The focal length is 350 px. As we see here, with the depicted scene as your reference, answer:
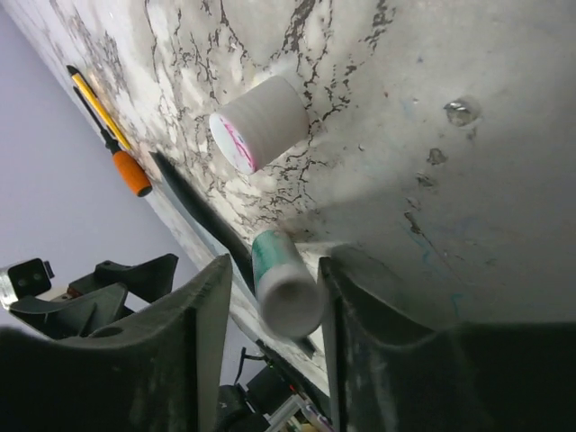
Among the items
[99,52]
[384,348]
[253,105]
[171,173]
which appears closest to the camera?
[384,348]

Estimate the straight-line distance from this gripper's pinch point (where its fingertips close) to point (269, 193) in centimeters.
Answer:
3.2

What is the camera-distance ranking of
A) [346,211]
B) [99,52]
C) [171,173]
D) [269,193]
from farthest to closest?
1. [171,173]
2. [99,52]
3. [269,193]
4. [346,211]

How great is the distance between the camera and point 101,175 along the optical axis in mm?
724

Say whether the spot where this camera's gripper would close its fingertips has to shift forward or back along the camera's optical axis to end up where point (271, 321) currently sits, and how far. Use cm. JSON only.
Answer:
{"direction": "back", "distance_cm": 1.8}

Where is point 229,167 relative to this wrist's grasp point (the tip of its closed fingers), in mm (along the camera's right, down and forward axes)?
(-25, -45, 28)

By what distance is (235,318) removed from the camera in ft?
2.564

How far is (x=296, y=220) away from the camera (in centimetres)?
15.0

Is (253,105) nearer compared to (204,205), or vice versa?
(253,105)

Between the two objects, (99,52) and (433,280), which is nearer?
(433,280)

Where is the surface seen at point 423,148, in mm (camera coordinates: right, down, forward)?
(27, -14, 72)

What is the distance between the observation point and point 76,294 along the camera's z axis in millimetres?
400

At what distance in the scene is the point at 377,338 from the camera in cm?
6.5

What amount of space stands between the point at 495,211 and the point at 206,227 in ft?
0.811

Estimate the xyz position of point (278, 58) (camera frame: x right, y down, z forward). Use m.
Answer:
(-0.003, -0.042, 0.092)

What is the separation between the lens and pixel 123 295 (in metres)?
0.332

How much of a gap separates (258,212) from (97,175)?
0.663 meters

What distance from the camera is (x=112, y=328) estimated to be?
0.258 ft

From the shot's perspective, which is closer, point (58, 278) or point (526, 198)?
point (526, 198)

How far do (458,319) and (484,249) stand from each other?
0.109 ft

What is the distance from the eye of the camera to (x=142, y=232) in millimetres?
757

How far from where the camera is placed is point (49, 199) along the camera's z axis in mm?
689

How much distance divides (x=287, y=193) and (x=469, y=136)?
0.086m

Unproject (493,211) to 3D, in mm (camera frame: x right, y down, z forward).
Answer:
(39, -1, 68)

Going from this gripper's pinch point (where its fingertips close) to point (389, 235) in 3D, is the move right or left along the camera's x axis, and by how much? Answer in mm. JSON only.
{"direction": "right", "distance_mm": 34}

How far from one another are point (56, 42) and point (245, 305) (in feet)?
1.266

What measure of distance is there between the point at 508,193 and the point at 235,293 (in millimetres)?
463
